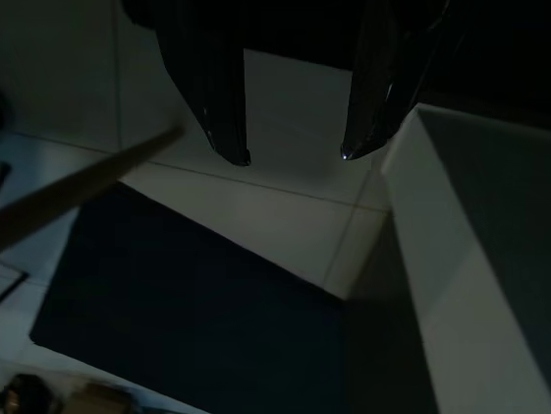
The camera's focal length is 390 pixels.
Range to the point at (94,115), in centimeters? 78.2 centimeters.
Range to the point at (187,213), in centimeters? 87.2 centimeters.
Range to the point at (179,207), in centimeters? 86.1 centimeters.
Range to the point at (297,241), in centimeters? 89.6 centimeters.
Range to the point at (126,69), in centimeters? 72.1 centimeters.
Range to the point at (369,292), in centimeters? 90.5 centimeters.
